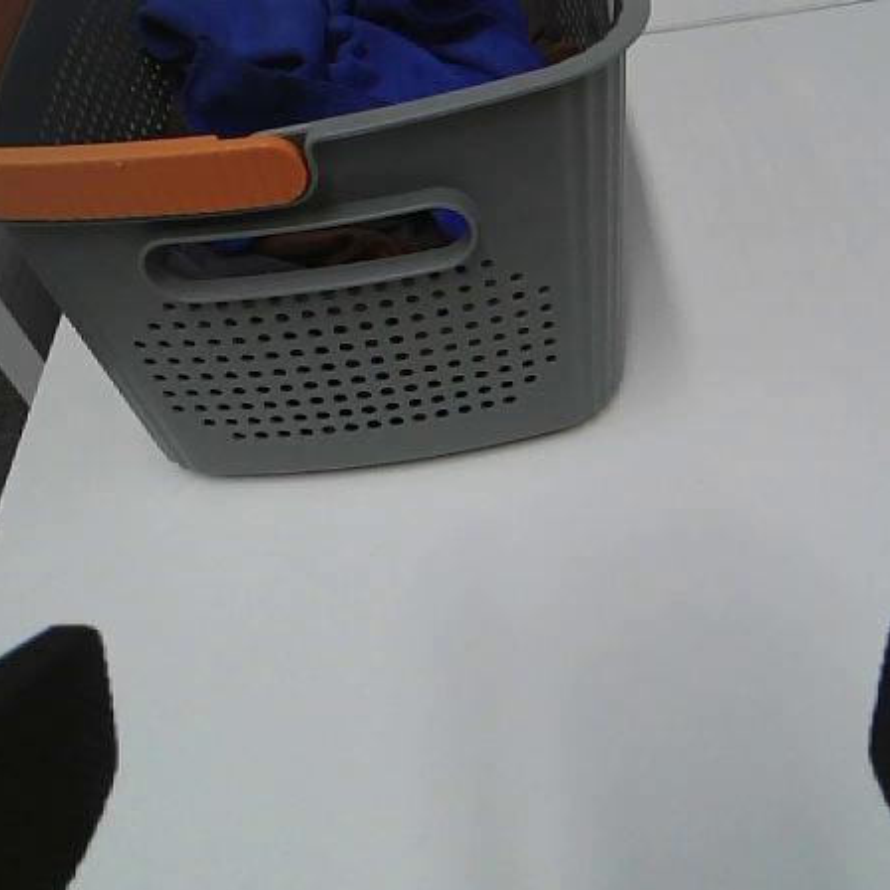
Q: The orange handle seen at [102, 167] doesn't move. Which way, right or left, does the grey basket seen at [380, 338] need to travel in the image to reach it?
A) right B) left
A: B)
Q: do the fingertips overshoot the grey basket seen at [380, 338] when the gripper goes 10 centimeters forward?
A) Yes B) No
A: B)
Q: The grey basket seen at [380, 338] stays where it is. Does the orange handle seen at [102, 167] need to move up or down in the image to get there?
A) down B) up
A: A)
